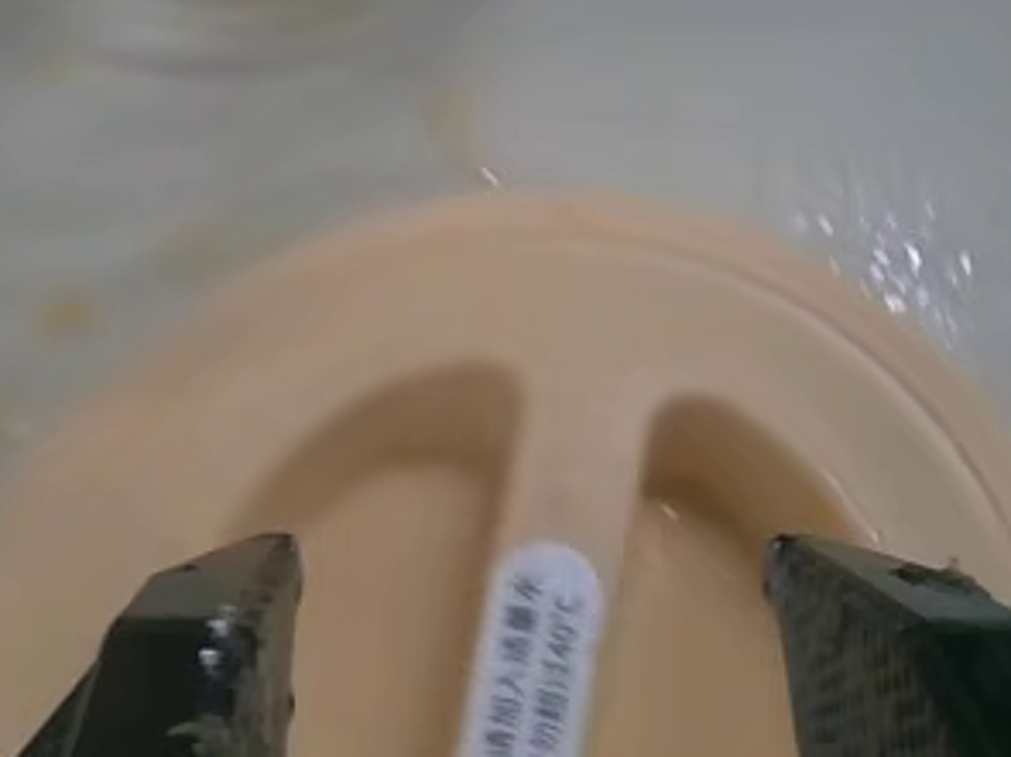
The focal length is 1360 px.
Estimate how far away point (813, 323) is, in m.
0.155
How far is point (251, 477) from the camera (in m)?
0.151
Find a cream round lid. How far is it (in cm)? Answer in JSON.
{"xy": [529, 419], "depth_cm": 14.8}
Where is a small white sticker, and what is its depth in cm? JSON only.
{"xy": [529, 700], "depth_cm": 13.7}
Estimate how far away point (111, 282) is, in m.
0.178
